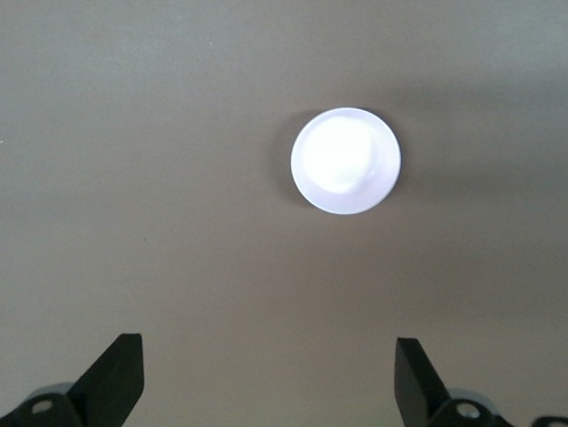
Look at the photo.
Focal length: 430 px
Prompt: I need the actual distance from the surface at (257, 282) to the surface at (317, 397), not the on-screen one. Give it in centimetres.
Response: 19.7cm

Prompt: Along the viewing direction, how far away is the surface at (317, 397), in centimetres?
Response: 61.5cm

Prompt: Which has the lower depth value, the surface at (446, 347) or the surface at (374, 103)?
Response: the surface at (374, 103)

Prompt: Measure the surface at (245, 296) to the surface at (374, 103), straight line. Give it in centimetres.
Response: 29.4cm

